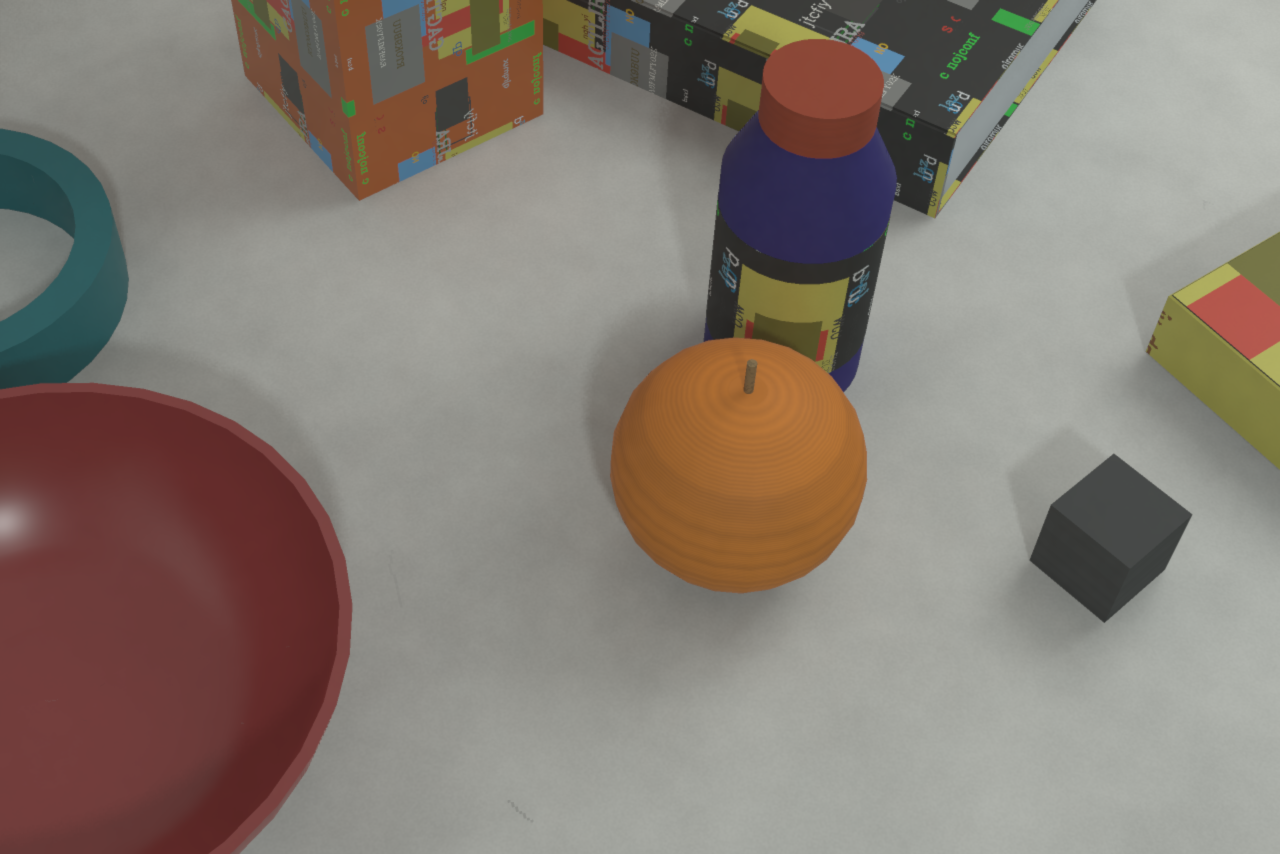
1. What's the camera depth reading for the bottle at (804, 209)? Answer in cm.
About 43.4 centimetres
2. Along the viewing direction, how far away is pixel (17, 685)? Answer in cm.
About 42.5 centimetres
3. the block at (1109, 537) further than 30 centimetres from cam
Return a boolean.
True
4. Find which of pixel (1023, 374) and pixel (110, 831) lies farther from the camera.
Pixel (1023, 374)
5. Estimate depth: pixel (9, 711). Answer in cm.
About 42.1 centimetres
